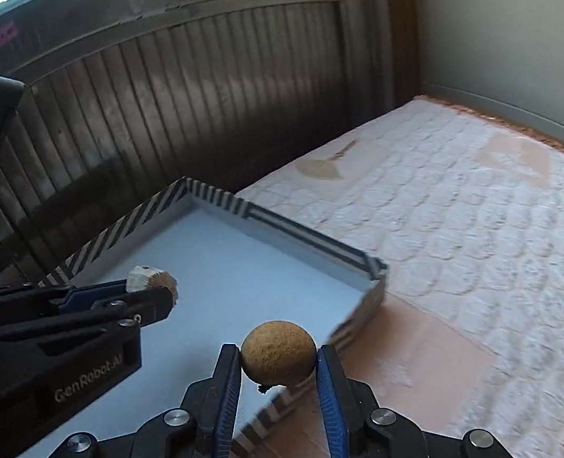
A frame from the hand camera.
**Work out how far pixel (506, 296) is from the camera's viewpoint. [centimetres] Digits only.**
19.8

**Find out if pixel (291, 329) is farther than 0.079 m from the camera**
Yes

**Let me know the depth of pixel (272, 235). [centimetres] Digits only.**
26.0

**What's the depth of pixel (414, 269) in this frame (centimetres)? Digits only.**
23.2

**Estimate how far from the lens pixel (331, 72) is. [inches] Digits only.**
21.7

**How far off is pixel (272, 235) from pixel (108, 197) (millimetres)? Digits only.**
228

